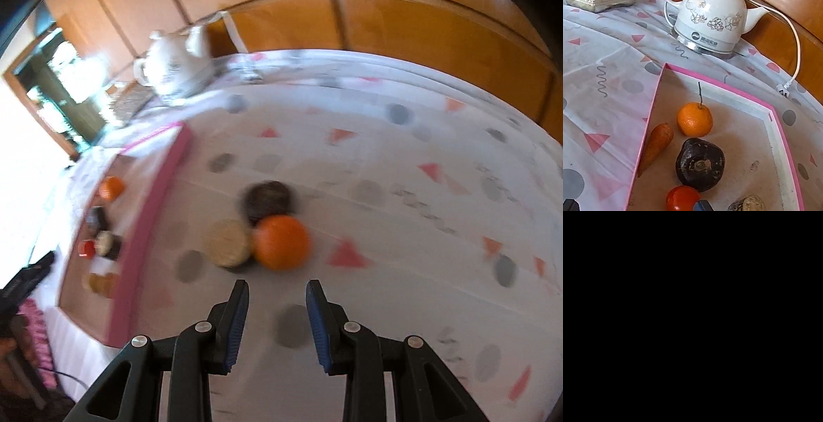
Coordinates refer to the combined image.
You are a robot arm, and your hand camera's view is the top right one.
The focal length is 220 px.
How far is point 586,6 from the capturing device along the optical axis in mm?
455

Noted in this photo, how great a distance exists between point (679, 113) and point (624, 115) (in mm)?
62

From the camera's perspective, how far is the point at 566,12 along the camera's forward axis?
41.3 cm

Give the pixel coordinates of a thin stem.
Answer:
[700,94]

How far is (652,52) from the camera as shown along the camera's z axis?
376mm

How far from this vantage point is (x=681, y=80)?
31.9 centimetres

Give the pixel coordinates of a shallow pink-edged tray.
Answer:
(785, 154)

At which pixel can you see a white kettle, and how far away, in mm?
(712, 14), 422 mm

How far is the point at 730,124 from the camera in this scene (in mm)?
305

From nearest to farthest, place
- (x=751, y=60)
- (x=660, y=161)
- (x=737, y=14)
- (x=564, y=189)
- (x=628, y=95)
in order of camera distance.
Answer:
1. (x=564, y=189)
2. (x=660, y=161)
3. (x=628, y=95)
4. (x=737, y=14)
5. (x=751, y=60)

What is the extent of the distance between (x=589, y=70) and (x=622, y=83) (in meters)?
0.051

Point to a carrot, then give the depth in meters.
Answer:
(655, 146), 0.202 meters

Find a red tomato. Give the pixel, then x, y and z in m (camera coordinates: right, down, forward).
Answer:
(682, 202), at (-0.006, 0.075, 0.160)

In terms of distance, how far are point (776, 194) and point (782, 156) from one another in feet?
0.182

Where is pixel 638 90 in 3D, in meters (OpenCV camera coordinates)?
(-0.072, -0.020, 0.286)

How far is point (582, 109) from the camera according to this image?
21.9 centimetres

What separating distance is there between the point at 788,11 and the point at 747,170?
17.31 inches

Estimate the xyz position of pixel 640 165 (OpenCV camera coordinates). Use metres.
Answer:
(-0.047, 0.054, 0.188)

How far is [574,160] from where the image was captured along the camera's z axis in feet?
0.555

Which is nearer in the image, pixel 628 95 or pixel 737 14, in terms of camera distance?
pixel 628 95

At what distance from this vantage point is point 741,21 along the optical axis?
1.462ft

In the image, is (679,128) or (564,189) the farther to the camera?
(679,128)
